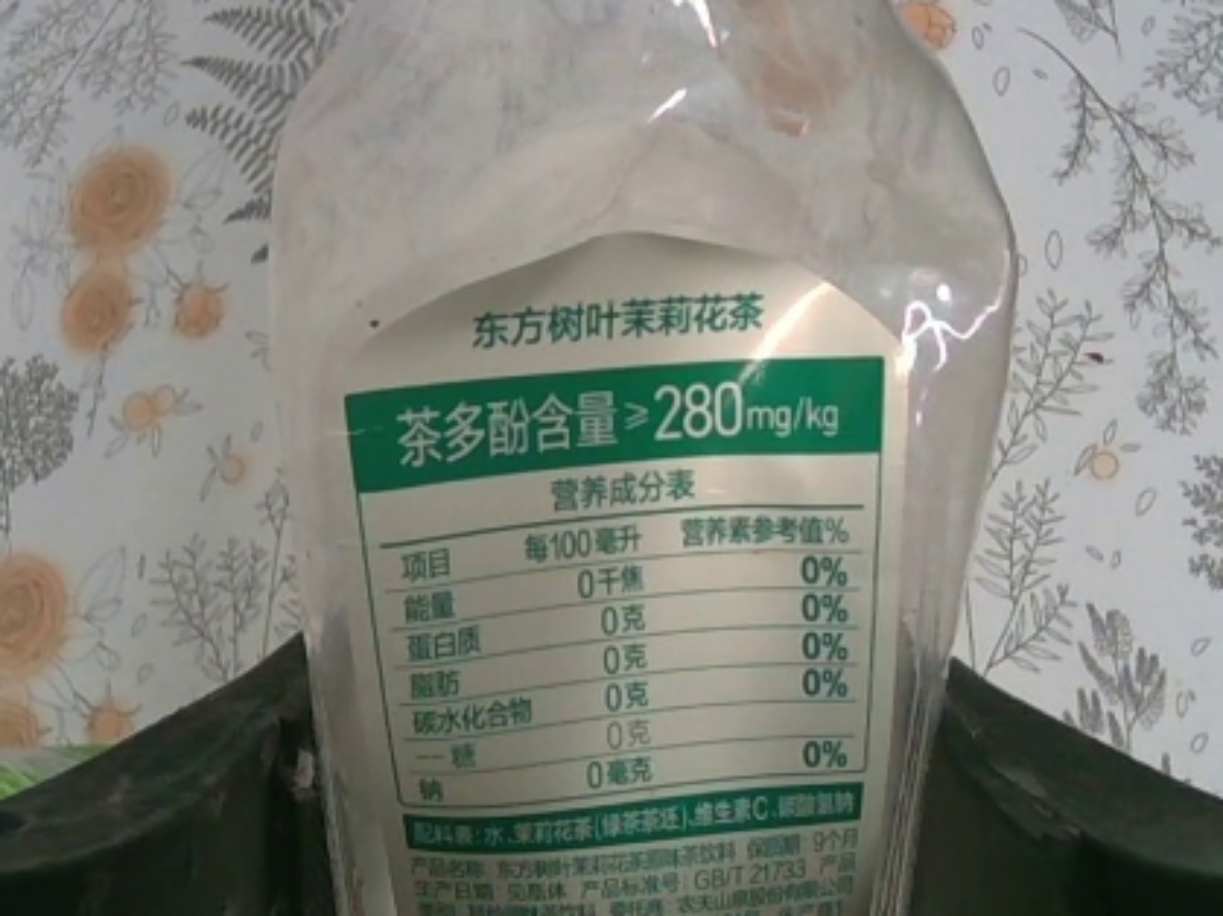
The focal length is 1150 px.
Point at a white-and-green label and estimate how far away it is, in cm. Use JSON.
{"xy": [629, 447], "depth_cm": 8.4}
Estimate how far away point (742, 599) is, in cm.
8.9
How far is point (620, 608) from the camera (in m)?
0.087
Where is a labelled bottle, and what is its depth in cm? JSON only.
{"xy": [646, 237], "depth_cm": 8.1}
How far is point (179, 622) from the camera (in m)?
0.361
